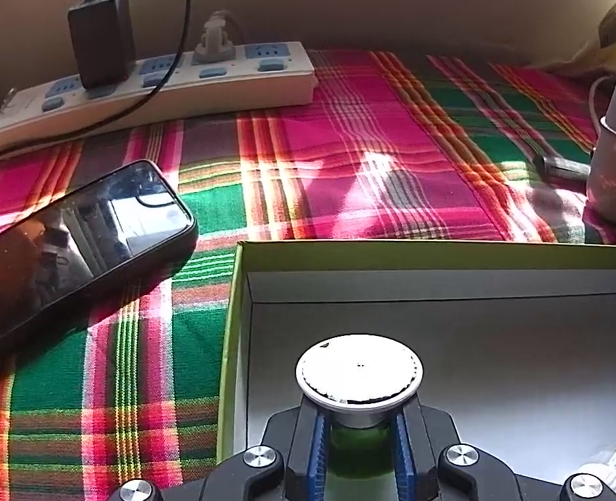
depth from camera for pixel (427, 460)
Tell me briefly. The range from the camera to pixel (427, 460) is 2.9 in.
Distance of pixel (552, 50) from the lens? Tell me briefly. Relative to the camera, pixel (552, 50) sits at a depth of 15.6 in.
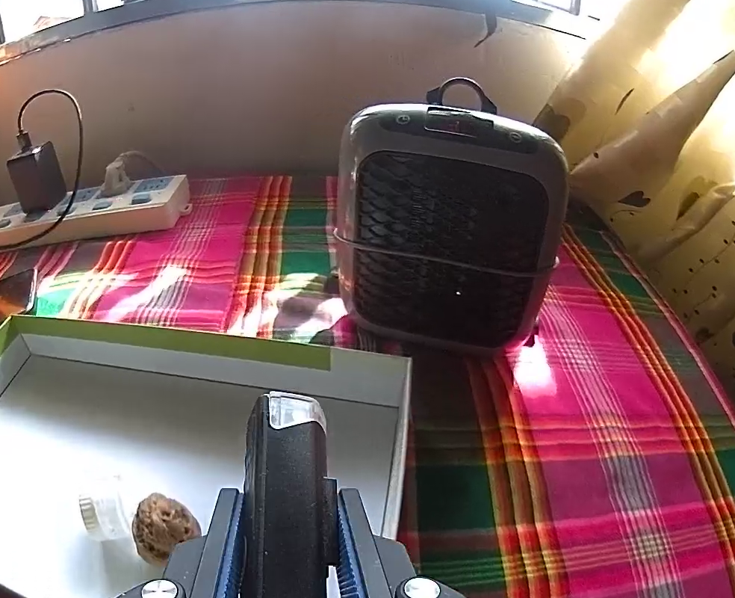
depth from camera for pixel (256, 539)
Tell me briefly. The range from the camera to pixel (256, 539) is 3.6 in.
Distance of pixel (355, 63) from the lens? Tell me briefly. Relative to the camera, pixel (355, 63) sits at a depth of 17.8 in.
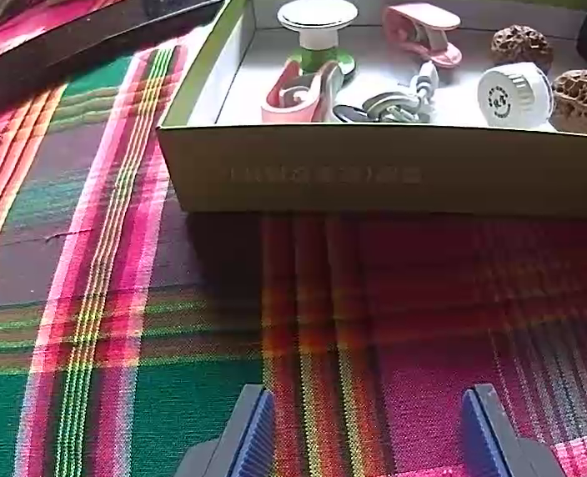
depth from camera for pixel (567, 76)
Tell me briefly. The range from the camera to pixel (567, 76) is 6.8 in.
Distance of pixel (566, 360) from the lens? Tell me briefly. Relative to the camera, pixel (566, 360) sits at a depth of 4.9 in.
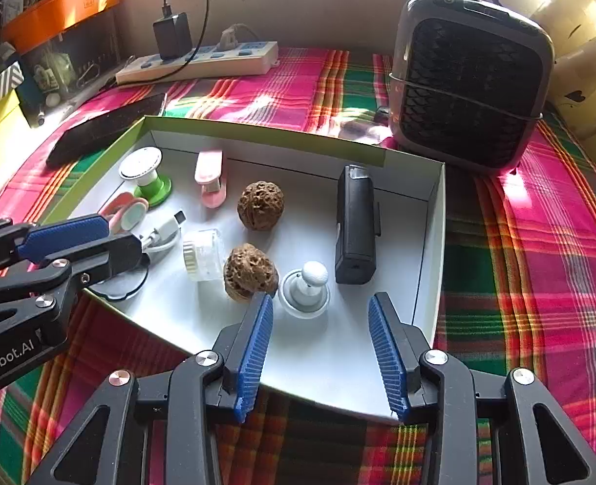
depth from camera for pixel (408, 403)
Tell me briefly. The range from the camera to pixel (408, 403) is 2.6 in.
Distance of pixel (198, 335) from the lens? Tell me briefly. Relative to the camera, pixel (198, 335) sits at a depth of 5.8 in.
